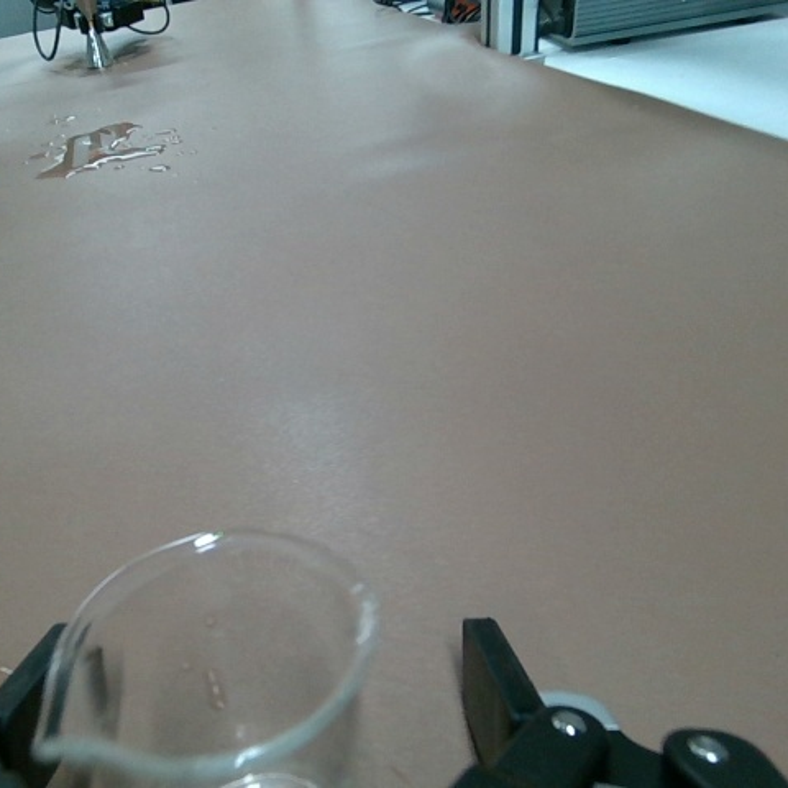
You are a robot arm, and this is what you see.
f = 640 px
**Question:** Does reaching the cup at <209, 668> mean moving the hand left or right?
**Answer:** Going by the photo, left.

